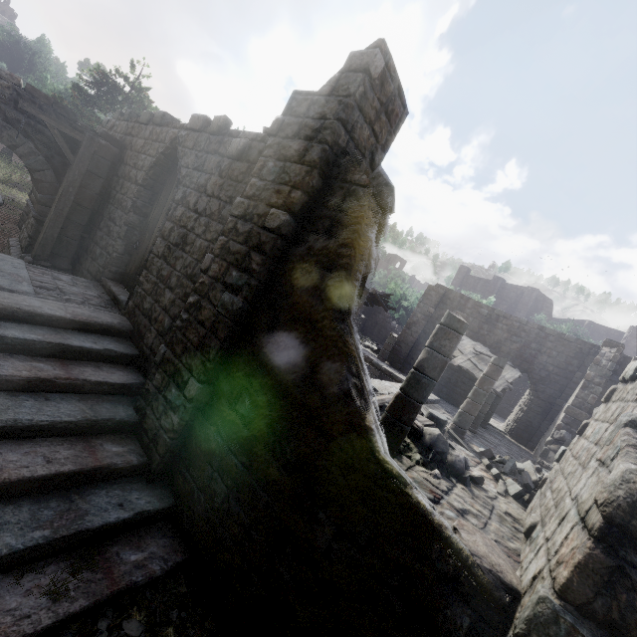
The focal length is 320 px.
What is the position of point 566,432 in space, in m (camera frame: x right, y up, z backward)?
(10.36, -4.75, -13.28)

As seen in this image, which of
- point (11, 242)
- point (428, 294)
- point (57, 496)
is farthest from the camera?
point (428, 294)

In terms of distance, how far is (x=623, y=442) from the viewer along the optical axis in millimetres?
2656

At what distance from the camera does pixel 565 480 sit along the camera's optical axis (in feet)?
18.9

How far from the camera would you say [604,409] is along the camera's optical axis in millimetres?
6102

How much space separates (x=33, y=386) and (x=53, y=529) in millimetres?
2119

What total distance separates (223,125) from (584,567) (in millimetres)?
8102

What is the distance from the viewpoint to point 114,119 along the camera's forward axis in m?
10.8

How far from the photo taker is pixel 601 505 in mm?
2137

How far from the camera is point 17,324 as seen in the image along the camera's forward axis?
5.38 meters

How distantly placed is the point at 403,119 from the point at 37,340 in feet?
23.2

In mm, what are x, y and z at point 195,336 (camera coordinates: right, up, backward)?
(-1985, -297, -5145)

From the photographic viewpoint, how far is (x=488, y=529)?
6.04 m

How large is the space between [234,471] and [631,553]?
13.1 feet

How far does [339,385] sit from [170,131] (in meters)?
7.92

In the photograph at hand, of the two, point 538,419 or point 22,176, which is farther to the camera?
point 22,176

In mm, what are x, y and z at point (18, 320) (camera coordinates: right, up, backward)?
(-5182, -43, -5500)

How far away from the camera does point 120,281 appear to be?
351 inches

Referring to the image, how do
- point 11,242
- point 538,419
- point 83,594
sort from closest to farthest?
point 83,594 < point 11,242 < point 538,419

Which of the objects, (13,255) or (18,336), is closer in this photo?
(18,336)

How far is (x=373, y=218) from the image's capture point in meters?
4.23

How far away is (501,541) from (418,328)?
18035 mm
